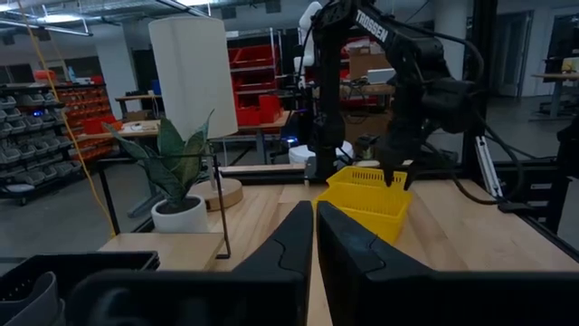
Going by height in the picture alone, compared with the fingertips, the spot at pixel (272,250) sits lower.
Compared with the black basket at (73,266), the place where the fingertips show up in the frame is higher.
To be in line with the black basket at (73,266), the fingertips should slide 26.6 cm left.
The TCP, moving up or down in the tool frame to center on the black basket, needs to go 17.2 cm down.
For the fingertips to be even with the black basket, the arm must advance 18.1 cm.
